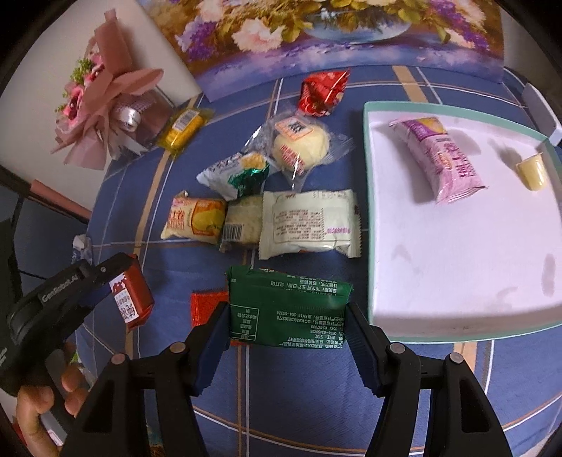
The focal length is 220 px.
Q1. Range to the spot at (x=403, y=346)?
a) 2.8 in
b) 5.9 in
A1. a)

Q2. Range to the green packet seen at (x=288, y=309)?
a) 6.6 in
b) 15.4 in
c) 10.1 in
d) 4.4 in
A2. d)

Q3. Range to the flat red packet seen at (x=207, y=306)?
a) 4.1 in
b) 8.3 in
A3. b)

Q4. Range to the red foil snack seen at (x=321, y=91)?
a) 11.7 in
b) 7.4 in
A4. b)

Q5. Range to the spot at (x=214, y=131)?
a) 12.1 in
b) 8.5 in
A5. a)

